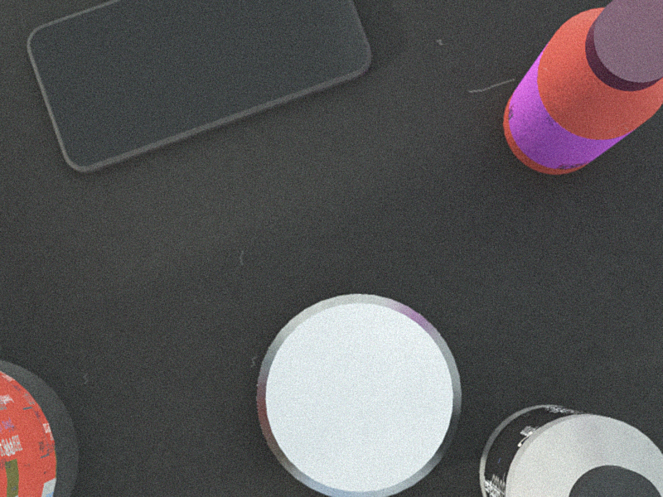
Tell me which of the bottle at 588,87 and the phone at 185,68 is more distant from the lens.
phone
Find the distance between the can at 359,397 and the camera. Report lengths in centimeters. Digits only.
47
Tell me the distance between the can at 359,397 and the bottle at 588,87. Report lengths in centimeters. Digits only.
16
The point at 62,113 or the point at 605,46: which one is farther away from the camera?
point at 62,113
